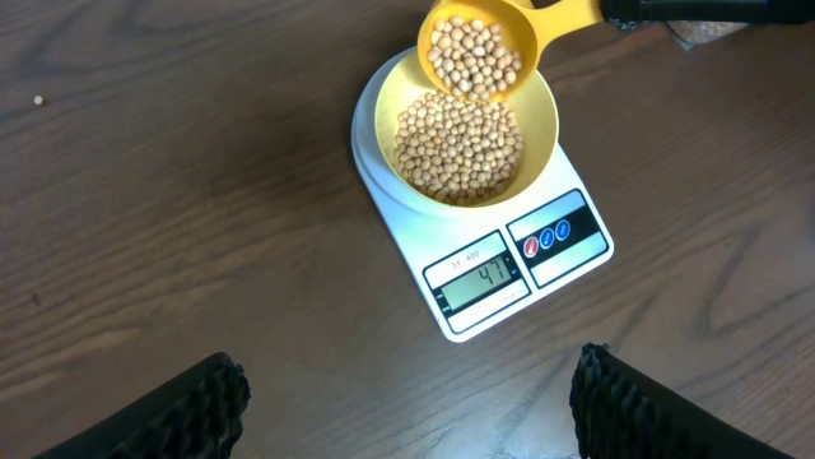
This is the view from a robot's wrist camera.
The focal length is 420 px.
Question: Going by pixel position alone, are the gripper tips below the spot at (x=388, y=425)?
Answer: No.

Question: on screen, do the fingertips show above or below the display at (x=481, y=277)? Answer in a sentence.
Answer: The fingertips appear below the display at (x=481, y=277) in the frame.

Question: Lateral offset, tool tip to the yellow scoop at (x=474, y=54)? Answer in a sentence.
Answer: Taken left-right from the claw, the yellow scoop at (x=474, y=54) is located 35 mm right.

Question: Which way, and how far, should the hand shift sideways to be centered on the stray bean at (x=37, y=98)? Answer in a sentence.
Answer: Measured sideways from the fingers, the position of the stray bean at (x=37, y=98) is 312 mm left.

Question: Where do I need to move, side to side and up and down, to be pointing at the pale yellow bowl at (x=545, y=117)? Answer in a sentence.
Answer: Lining up the fingers on the pale yellow bowl at (x=545, y=117) means moving them 91 mm right and 18 mm up.

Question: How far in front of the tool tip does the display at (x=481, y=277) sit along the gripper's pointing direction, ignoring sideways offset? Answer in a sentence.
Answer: Along the gripper's pointing direction, the display at (x=481, y=277) lies ahead of the fingertips by 194 mm.

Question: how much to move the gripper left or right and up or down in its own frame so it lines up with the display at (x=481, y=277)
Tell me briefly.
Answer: You'd move 54 mm right and 96 mm down.

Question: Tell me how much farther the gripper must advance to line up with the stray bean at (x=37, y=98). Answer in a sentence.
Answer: The approach-axis offset between the TCP and the stray bean at (x=37, y=98) is 284 mm.

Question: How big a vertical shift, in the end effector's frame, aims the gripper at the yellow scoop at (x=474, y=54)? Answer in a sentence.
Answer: On the wrist cam picture, the yellow scoop at (x=474, y=54) is away from where the fingers aim, vertically, by 59 mm up.

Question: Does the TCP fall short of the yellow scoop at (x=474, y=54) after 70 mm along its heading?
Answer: yes

